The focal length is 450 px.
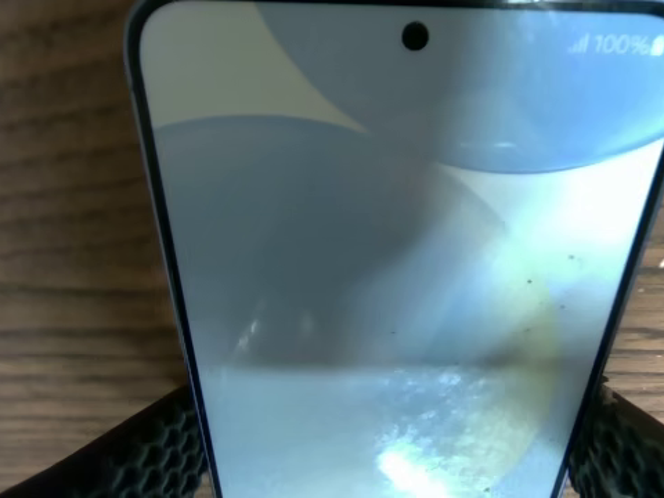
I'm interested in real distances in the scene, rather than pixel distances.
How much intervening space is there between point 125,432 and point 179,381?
0.023 meters

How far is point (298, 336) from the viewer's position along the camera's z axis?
7.6 cm

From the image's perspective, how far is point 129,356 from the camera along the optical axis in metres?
0.094

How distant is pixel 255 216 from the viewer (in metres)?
0.067

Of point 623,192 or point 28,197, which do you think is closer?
point 623,192

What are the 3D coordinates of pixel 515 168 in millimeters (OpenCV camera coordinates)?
(25, -11, 60)

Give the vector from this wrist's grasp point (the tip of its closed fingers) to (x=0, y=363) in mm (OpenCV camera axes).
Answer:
(-76, -10, 3)

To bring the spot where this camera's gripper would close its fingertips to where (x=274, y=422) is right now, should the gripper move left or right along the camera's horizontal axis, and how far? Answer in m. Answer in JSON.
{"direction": "left", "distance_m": 0.019}

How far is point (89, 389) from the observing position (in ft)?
0.326

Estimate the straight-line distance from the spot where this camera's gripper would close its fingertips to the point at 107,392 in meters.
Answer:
0.056

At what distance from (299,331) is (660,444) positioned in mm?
60

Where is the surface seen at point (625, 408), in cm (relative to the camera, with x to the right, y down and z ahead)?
(5.3, 2.9, 7.6)

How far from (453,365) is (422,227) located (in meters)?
0.026

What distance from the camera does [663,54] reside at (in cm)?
5.2

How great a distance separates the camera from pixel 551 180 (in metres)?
0.060

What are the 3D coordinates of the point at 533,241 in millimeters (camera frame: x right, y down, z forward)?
(30, -1, 64)

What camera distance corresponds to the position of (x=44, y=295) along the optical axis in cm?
8.9

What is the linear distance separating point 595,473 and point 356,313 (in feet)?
0.176

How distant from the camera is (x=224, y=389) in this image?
0.270ft

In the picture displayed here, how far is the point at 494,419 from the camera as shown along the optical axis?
80mm

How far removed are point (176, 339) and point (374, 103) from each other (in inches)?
2.42

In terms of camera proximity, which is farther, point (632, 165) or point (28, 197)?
point (28, 197)

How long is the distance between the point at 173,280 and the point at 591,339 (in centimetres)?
6.9
